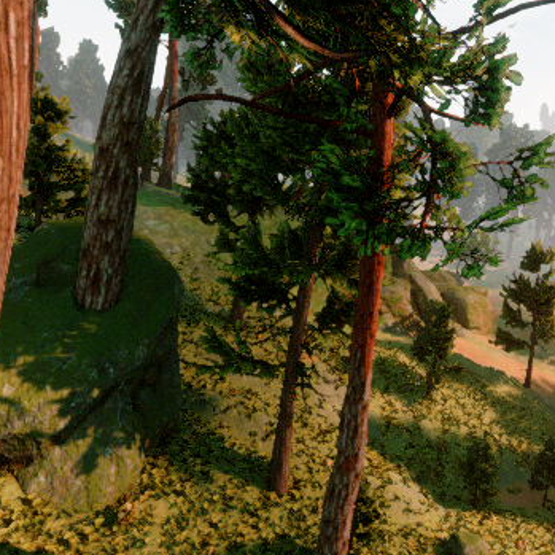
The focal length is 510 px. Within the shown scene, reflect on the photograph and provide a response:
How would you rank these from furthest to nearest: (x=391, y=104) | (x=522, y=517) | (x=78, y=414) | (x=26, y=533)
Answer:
(x=522, y=517)
(x=78, y=414)
(x=26, y=533)
(x=391, y=104)

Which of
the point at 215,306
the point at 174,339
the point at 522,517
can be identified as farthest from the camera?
the point at 215,306

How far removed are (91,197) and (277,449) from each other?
11089 mm

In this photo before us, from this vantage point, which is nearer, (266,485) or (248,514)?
(248,514)

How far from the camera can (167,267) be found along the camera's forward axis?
21860 millimetres

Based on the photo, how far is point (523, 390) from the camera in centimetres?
3760

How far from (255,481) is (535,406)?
25300 millimetres

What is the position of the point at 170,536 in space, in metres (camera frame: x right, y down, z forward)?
(-2.87, 7.36, 16.04)

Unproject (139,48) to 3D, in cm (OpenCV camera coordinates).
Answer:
(-469, -807, 1819)

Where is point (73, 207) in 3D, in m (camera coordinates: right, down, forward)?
(-8.48, -3.13, 23.39)

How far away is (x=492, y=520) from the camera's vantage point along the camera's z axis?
22.6 metres

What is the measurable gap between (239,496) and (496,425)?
2053cm

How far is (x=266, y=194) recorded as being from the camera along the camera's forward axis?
17873 millimetres

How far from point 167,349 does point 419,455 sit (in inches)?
586

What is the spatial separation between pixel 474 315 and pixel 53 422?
45296 mm

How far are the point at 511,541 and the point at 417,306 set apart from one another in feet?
92.9

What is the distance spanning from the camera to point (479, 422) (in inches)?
1251

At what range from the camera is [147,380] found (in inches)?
759

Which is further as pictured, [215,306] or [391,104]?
[215,306]

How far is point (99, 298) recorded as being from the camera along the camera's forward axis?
62.8ft

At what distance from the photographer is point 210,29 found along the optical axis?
13.9 meters

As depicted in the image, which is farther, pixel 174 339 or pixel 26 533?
pixel 174 339

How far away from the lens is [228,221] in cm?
3066
